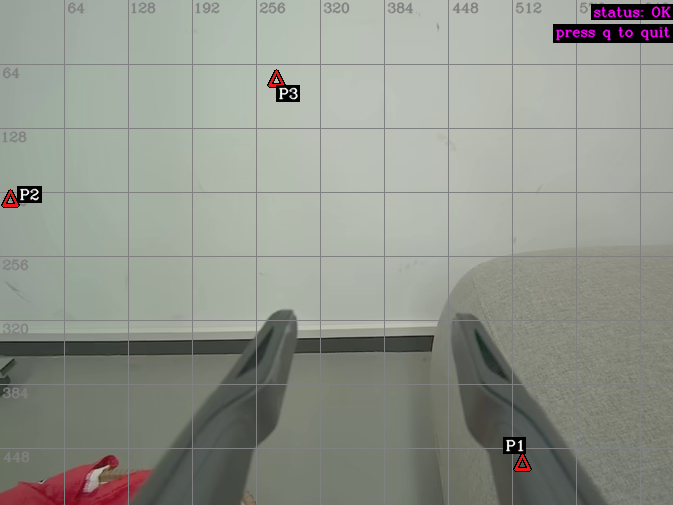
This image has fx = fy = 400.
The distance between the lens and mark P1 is 6.1 cm.
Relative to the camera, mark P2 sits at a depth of 79.0 cm.
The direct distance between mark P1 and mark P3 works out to 66.8 cm.
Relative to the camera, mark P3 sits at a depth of 64.6 cm.
